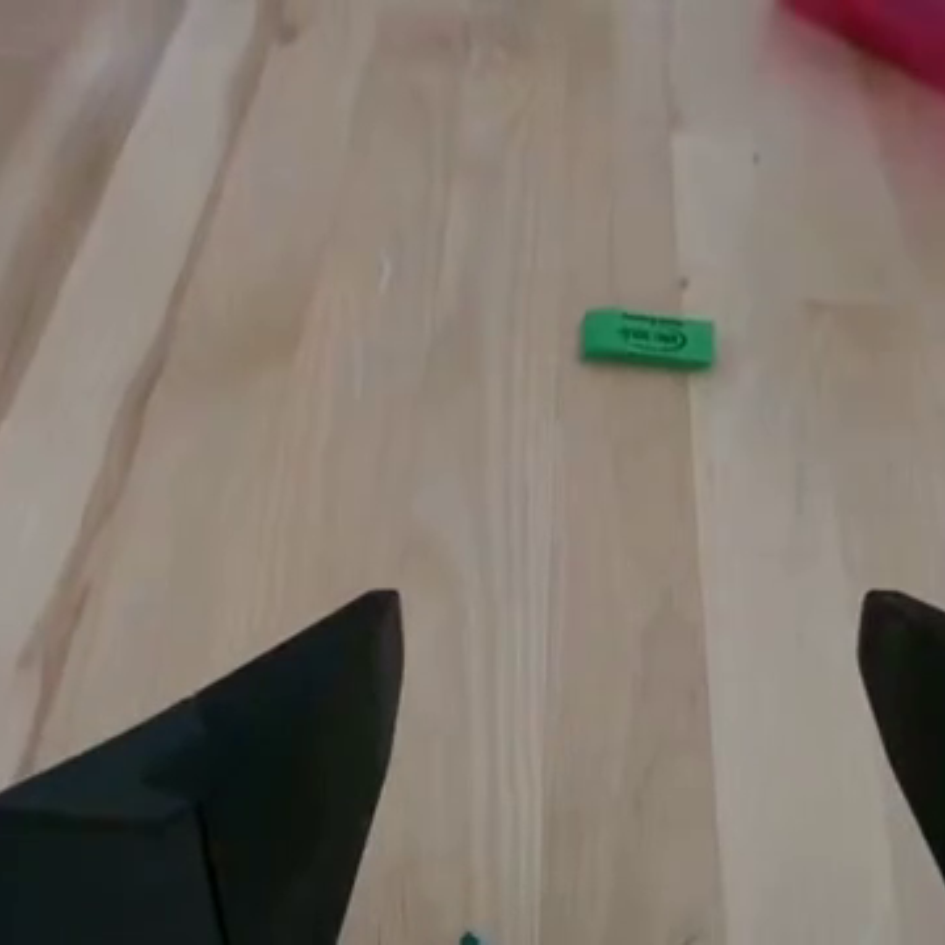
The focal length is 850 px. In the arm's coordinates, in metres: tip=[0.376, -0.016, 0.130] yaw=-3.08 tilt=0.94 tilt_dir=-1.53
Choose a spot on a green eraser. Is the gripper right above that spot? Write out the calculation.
Green eraser: pixel (628, 337)
Spot straight below the gripper: (575, 832)
Error right in the picture ≈ 0.021 m
Error up in the picture ≈ 0.165 m
Picture right, in the arm's axes = (cos(yaw), sin(yaw)) = (cos(-3.08), sin(-3.08)) = (-0.998, -0.062)
Picture up, in the arm's axes = (-sin(yaw), cos(yaw)) = (0.062, -0.998)
Move = error right × picture right + error up × picture up = 0.021 × (-0.998, -0.062) + 0.165 × (0.062, -0.998) = (-0.011, -0.166) m
New position = tip + move = (0.376, -0.016) + (-0.011, -0.166) = (0.365, -0.182) m
Distance to move = √((-0.011)² + (-0.166)²) = 0.166 m
Lined up (within 0.02 m)? 0.166 ≥ 0.02, so no
